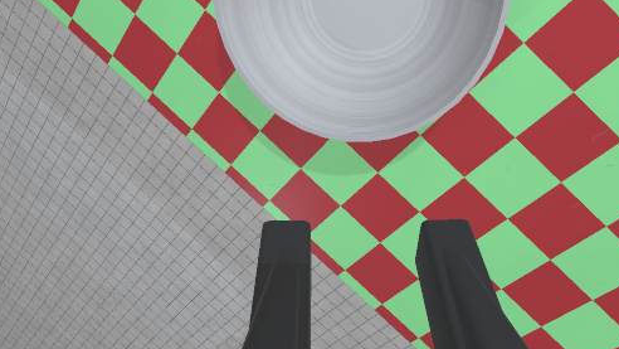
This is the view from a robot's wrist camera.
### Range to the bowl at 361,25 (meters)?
approximately 0.295 meters

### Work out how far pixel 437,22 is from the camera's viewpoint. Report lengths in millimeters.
approximately 276 millimeters

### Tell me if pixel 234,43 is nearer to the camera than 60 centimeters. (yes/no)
yes

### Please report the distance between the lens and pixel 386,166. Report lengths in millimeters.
approximately 335 millimeters

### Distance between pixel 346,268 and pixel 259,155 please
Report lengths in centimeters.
approximately 11.8 centimeters

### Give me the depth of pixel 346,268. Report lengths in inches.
approximately 15.2 inches

